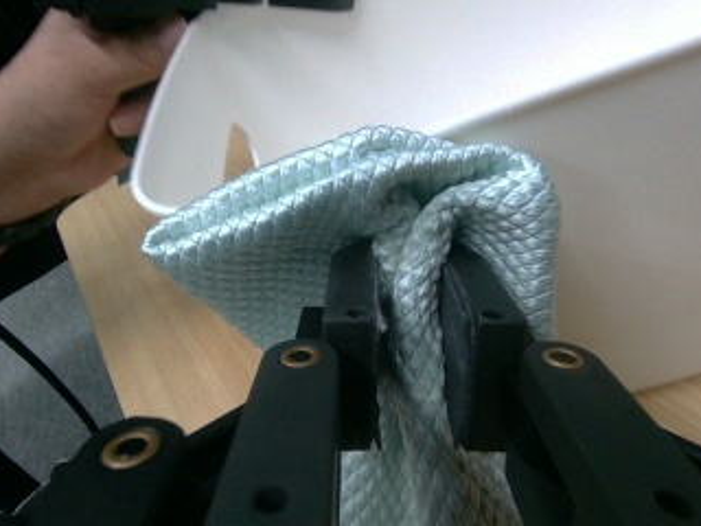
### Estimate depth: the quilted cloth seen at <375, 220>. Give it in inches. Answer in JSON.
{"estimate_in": 3.8}

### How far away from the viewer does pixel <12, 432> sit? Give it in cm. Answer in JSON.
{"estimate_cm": 117.6}

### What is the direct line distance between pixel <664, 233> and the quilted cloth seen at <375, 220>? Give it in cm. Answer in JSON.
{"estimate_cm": 9.5}

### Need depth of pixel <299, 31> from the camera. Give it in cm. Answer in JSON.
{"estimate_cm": 23.6}

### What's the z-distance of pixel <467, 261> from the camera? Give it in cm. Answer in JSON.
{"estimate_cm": 9.2}

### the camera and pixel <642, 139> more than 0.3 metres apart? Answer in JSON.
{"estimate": false}

